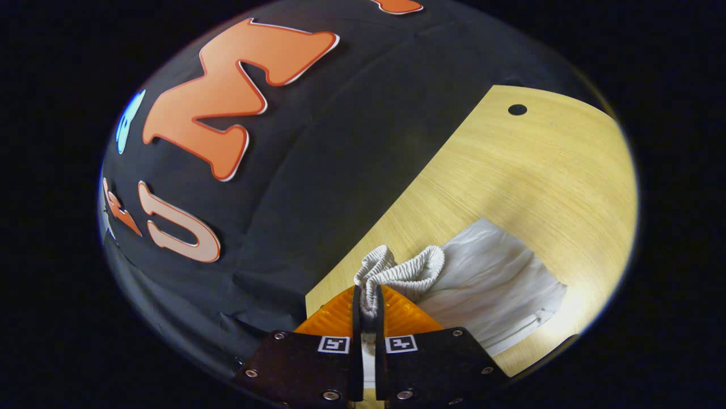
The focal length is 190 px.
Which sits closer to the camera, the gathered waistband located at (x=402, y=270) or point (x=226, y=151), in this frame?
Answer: Looks like the gathered waistband located at (x=402, y=270).
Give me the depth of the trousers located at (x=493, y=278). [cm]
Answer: That's 13.7 cm.
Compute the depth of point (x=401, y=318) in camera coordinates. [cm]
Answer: Point (x=401, y=318) sits about 8.9 cm away.
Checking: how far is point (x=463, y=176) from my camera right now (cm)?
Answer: The depth is 27.2 cm.
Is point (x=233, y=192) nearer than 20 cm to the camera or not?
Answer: no
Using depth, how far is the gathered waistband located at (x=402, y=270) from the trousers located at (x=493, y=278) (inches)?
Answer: I'd say 3.9 in.
